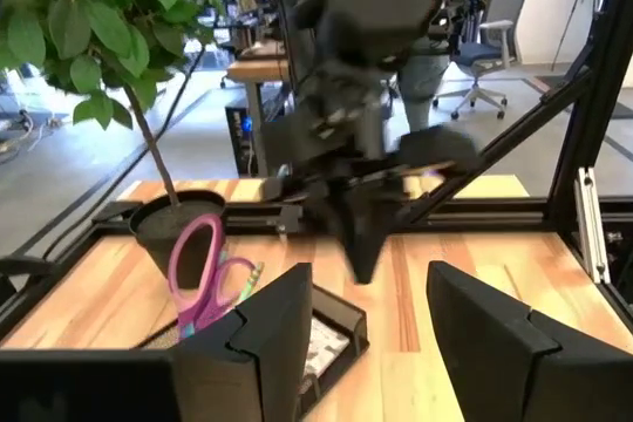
sideways alignment to the organizer located at (335, 334): 13 mm to the left
end effector to the organizer located at (335, 334) axial: 249 mm
the organizer located at (335, 334) vertical alignment error from the gripper axis, hand camera: 210 mm down
